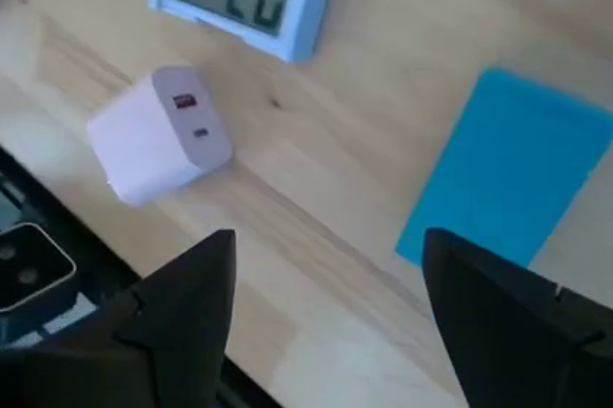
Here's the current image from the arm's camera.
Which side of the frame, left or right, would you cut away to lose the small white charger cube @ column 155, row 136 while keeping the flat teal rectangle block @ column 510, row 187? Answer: Left.
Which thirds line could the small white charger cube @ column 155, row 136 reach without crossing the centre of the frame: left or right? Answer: Left.
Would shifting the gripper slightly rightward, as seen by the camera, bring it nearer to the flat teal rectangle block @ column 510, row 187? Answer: Yes.
